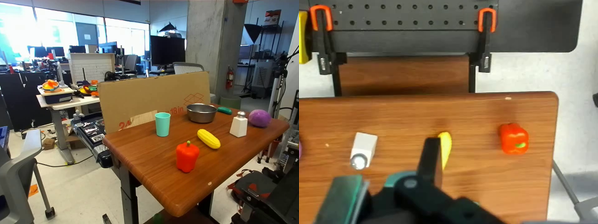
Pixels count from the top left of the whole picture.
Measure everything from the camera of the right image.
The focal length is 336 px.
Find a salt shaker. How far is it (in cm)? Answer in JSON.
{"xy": [363, 149], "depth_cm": 51.8}
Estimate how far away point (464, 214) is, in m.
0.091
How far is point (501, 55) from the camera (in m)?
1.205
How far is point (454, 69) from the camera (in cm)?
117.5
